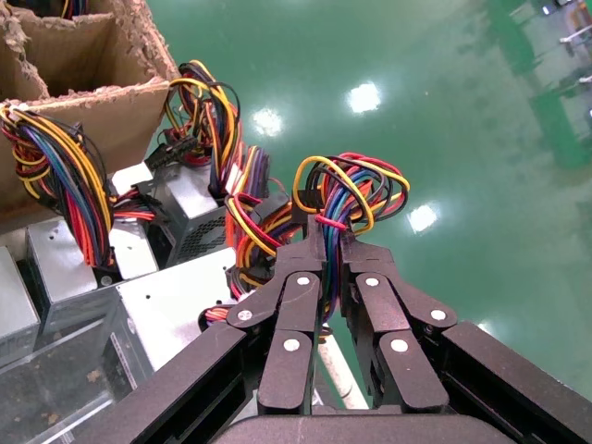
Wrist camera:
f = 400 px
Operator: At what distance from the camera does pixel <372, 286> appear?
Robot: 4.4 in.
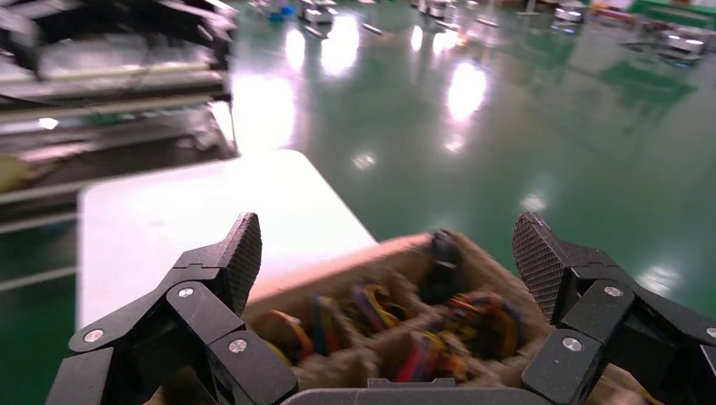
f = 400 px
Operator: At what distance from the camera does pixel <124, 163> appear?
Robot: 66.2 in.
